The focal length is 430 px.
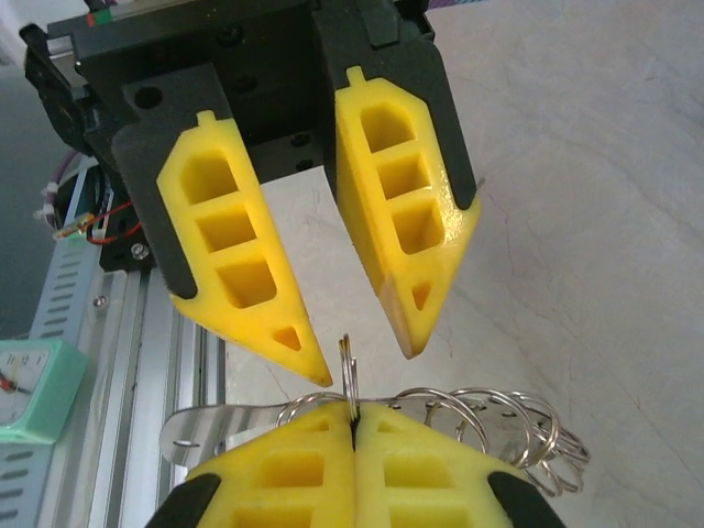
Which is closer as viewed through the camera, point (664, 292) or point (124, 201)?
point (664, 292)

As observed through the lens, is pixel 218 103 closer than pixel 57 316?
Yes

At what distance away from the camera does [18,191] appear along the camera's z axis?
1.379 ft

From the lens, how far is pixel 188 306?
9.0 cm

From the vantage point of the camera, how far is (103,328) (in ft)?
1.061

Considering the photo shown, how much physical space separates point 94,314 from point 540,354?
0.328 m

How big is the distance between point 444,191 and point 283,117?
0.057m

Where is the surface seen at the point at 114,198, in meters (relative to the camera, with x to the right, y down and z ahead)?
(-0.214, -0.062, 0.396)

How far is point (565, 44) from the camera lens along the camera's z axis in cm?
49.7

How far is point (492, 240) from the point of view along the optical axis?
1.125ft

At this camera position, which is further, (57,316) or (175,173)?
(57,316)

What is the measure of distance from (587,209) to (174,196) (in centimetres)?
35.3

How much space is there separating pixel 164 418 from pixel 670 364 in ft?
1.081

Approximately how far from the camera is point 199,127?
0.093 m

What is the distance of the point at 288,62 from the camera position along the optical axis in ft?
0.360

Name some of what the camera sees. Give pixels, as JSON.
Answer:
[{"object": "small grey split ring", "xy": [350, 369]}]

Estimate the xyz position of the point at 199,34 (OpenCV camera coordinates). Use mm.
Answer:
(-32, -51, 94)

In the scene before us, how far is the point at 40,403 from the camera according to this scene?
0.863 feet
